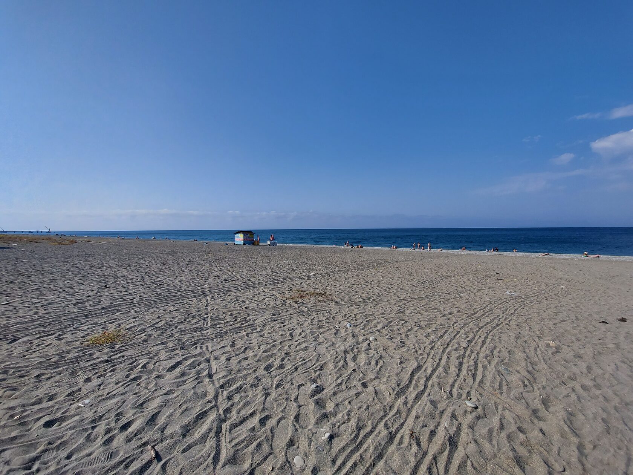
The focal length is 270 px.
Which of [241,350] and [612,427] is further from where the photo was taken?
[241,350]

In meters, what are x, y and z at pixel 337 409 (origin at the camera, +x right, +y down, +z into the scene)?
(0.28, 2.25, 3.48)

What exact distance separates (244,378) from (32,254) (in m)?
21.6

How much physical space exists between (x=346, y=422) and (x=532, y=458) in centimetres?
200

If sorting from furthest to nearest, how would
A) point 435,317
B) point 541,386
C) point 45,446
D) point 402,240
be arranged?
point 402,240
point 435,317
point 541,386
point 45,446

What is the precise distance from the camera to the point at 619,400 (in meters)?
3.82

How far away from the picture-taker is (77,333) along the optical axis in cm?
543

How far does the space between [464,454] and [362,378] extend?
5.16ft

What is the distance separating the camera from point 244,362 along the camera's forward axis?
455 cm

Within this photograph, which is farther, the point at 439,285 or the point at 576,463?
the point at 439,285

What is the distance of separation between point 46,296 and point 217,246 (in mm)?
25782

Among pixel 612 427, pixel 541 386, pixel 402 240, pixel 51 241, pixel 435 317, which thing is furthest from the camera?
pixel 402 240

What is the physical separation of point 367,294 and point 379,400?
18.4ft

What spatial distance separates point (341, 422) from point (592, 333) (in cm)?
673

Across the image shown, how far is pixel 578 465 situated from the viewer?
279 cm

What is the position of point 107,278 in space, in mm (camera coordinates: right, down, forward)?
(-8347, 1615, 10617)

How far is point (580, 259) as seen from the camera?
2325 centimetres

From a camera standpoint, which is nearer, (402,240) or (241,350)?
(241,350)

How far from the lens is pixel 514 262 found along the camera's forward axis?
787 inches

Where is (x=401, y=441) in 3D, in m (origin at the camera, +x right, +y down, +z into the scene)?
(0.96, 2.31, 3.02)

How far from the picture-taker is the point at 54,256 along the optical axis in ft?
54.5

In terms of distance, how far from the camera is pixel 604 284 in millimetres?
12008

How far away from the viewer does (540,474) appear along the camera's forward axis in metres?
2.70
